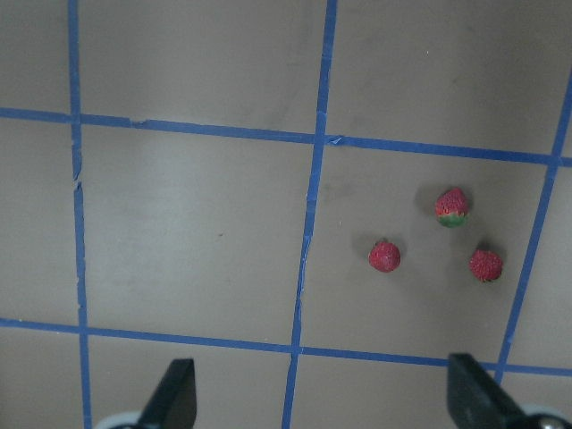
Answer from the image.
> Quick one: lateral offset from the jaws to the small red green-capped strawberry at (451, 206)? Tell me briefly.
144 millimetres to the right.
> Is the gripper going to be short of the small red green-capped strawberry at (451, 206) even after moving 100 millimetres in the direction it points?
Yes
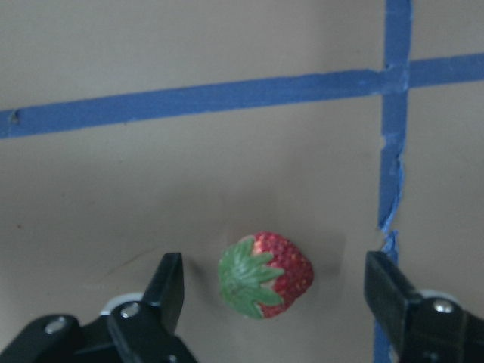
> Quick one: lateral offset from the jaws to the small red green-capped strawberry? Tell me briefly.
4 millimetres to the left.
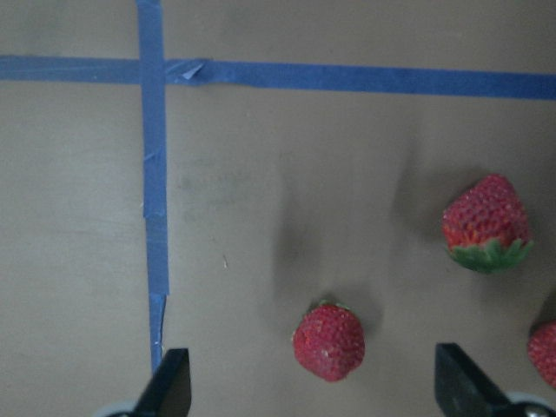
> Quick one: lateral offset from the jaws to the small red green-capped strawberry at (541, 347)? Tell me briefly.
100 millimetres to the right.
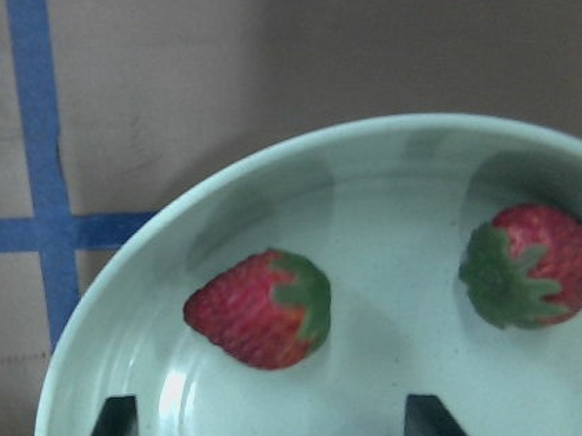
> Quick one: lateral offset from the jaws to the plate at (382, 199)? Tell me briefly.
29 millimetres to the right.
